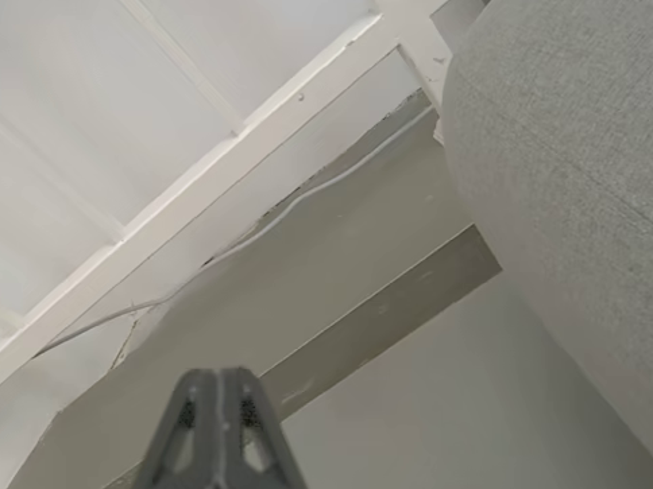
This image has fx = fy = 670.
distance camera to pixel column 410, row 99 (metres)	0.967
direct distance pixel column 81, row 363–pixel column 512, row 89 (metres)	0.869
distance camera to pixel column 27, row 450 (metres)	0.951
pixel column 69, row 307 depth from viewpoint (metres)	0.787
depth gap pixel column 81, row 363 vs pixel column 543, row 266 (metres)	0.676
